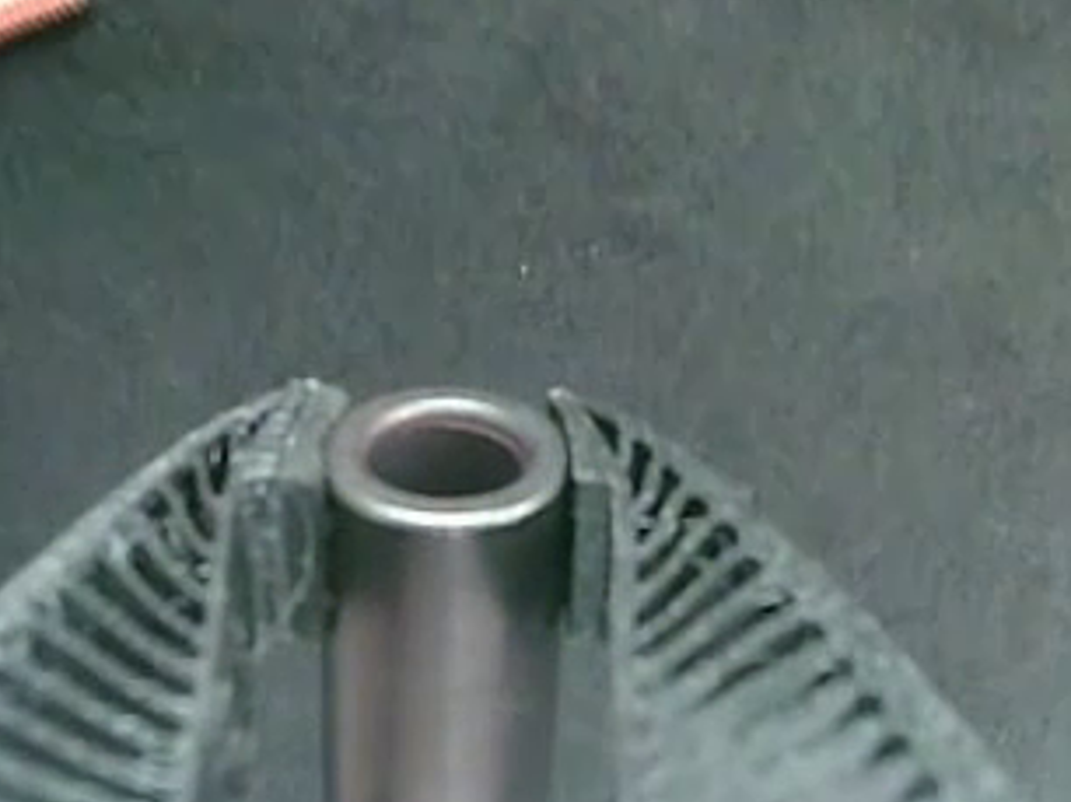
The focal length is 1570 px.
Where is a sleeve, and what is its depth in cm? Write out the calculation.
Position in the image: (439, 597)
Edges: (327, 644), (558, 644)
Span in the image = 558 - 327 = 231 px
Real span ≈ 1.8 cm
Distance from the camera = focal length · real span / span in the image = 1570 · 1.8 / 231 = 12.2 cm
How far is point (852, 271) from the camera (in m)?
0.239
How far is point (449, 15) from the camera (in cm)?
24.4
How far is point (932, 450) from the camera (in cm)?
23.6
